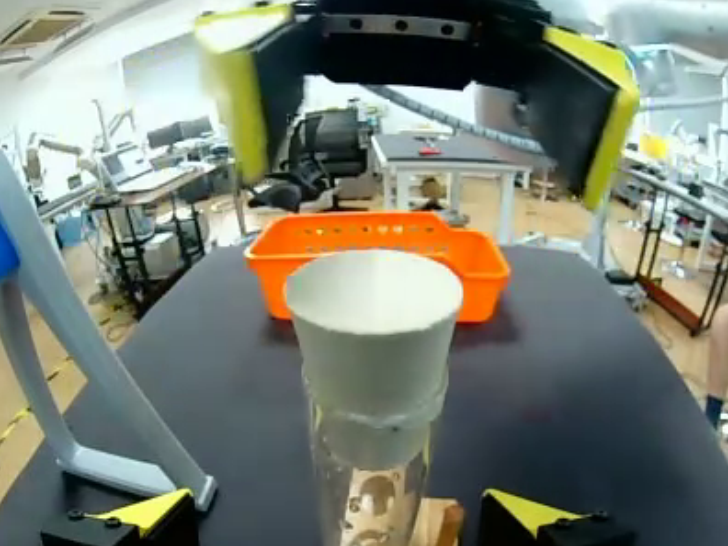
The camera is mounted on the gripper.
distance camera the surface at (618,217)
=> Roughly 3.71 m from the viewpoint.
is the surface at (447,217) closer than 4.8 m to the camera
Answer yes or no.
=> Yes.
I want to know how far the surface at (81,201) is from the surface at (144,43).
=> Looks like 3.56 m.
I need to know which of the surface at (144,43) and the surface at (70,364) is farther from the camera.
=> My answer is the surface at (144,43).
quick check: the surface at (293,491) or the surface at (515,339) closer to cam?
=> the surface at (293,491)
